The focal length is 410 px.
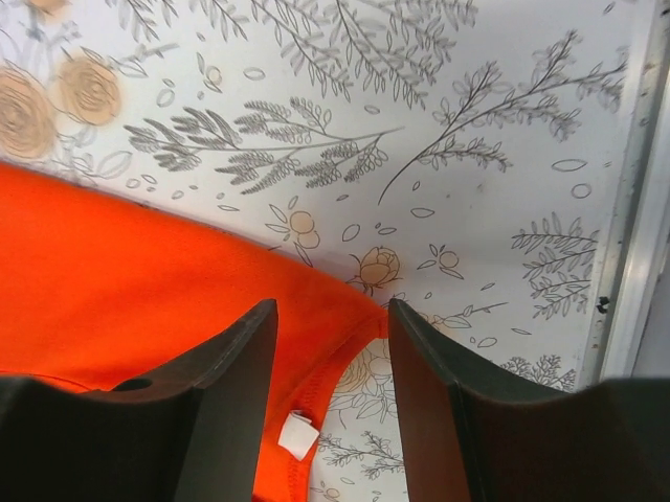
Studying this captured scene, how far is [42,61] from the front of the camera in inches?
6.66

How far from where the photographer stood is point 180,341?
20.4cm

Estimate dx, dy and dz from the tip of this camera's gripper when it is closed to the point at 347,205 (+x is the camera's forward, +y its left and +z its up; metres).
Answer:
(0.022, -0.006, 0.040)

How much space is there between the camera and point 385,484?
22.8cm

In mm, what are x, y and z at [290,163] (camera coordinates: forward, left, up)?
(168, 18, 38)

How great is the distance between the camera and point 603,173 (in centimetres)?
15.0

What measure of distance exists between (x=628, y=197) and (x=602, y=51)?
0.188 ft

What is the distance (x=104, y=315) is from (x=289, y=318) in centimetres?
9.8

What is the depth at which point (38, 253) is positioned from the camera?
0.659 ft

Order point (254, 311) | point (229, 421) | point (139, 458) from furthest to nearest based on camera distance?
point (254, 311)
point (229, 421)
point (139, 458)

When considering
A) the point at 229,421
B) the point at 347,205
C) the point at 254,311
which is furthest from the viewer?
the point at 347,205

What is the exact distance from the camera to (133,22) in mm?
157

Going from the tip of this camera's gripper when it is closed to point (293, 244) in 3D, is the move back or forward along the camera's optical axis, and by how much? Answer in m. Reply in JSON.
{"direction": "forward", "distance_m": 0.032}

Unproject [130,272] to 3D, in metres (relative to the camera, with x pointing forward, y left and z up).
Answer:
(0.195, 0.098, -0.008)

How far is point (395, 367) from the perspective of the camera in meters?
0.130

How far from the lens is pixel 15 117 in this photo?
0.593 ft

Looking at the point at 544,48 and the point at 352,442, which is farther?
the point at 352,442

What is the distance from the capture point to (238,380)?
9.1cm

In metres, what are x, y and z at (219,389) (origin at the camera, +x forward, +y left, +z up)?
(0.077, 0.022, -0.025)

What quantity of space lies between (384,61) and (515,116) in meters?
0.051

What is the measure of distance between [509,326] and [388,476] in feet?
0.367

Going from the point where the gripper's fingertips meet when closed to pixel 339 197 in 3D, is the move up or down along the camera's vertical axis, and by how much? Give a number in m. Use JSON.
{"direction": "up", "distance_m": 0.043}

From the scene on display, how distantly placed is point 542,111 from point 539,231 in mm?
46

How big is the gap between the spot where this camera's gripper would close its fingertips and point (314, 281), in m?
0.035

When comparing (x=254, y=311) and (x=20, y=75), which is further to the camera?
(x=20, y=75)

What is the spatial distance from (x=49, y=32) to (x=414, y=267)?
0.177 m
